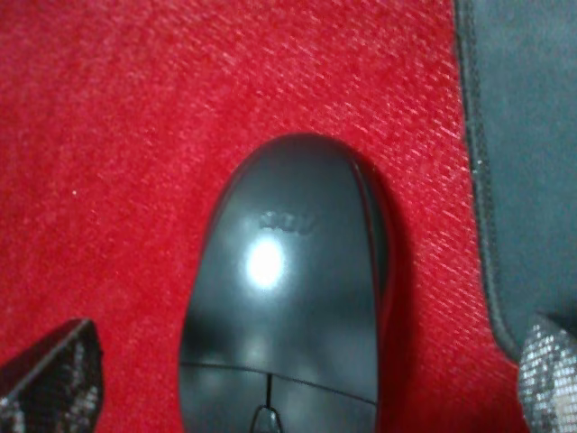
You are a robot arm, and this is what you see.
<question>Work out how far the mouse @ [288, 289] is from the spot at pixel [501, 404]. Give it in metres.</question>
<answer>0.081 metres</answer>
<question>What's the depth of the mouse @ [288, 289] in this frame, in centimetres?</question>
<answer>13.6 centimetres</answer>
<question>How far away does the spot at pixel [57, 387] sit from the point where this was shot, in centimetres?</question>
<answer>10.0 centimetres</answer>
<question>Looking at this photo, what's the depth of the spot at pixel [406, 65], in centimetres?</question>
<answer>14.6 centimetres</answer>
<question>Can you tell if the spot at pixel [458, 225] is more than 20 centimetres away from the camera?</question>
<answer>No</answer>
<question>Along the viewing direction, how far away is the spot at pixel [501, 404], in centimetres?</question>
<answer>16.6 centimetres</answer>
